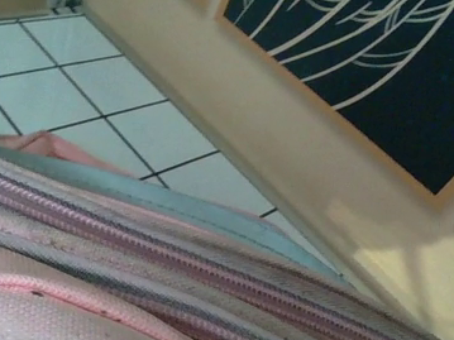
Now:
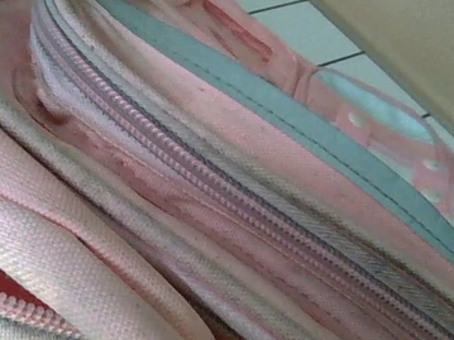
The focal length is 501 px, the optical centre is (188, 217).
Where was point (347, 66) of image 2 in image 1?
[204, 165]
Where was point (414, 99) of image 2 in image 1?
[264, 194]
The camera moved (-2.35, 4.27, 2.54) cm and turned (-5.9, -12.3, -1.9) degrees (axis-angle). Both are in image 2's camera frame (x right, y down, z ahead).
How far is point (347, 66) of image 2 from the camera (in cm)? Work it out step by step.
Match in image 1: (204, 165)
Lens distortion: small
Corrected for the turn = (204, 165) rotated by (5.9, 12.3, 1.9) degrees = (318, 112)
Parallax in y = 112 - 66 = 46 px
Pixels from centre = 112 - 217 = -105 px
Depth = (focal length * move down - pixels from centre * move ahead) / parallax = (501 * 4.27 - (-105) * 2.54) / 46 = (2139.27 - (-266.7)) / 46 = 2405.97 / 46 = 52.3 cm
